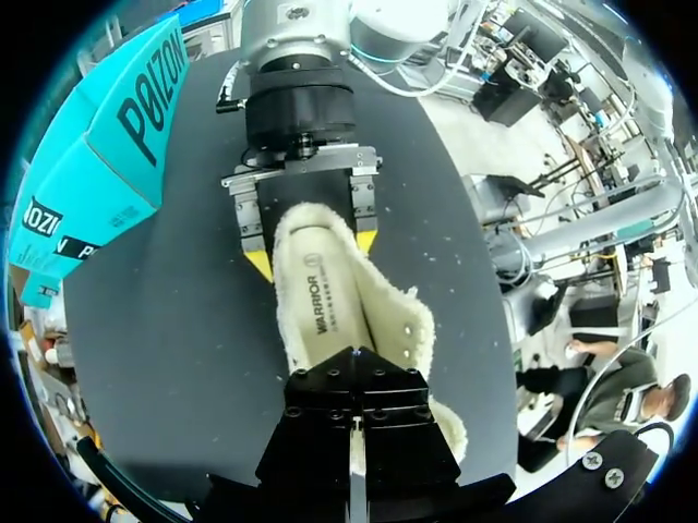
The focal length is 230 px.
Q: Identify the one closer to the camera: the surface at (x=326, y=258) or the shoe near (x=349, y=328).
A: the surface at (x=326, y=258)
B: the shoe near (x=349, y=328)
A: B
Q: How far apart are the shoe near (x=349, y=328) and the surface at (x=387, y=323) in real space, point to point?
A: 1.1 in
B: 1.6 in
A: B
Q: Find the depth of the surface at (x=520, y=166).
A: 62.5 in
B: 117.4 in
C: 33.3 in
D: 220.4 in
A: A
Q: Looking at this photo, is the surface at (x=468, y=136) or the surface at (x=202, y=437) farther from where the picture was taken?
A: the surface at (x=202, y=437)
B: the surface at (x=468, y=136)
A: B
